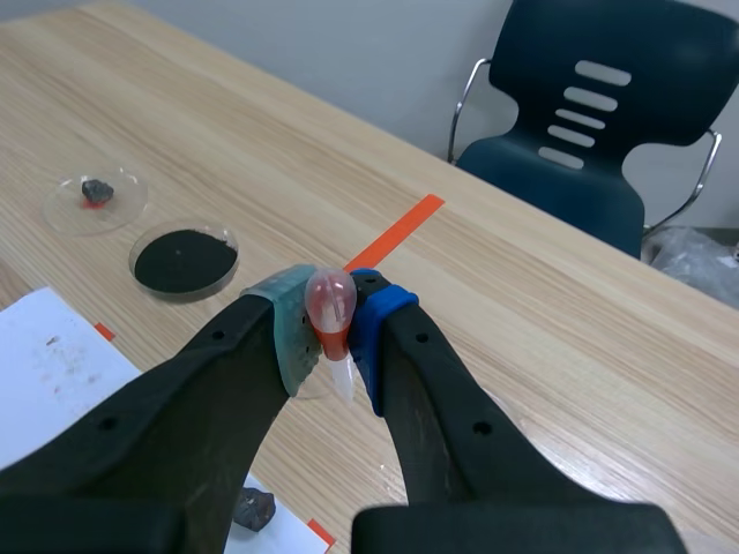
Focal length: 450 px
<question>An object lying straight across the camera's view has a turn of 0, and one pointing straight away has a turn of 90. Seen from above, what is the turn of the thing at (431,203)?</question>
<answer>52°.</answer>
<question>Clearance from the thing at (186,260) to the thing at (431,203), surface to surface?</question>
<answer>0.094 metres.</answer>
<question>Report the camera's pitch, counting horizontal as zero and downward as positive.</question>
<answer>50°.</answer>
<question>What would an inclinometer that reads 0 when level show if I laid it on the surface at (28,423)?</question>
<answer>1°.</answer>
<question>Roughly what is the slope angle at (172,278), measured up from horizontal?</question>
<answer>4°.</answer>
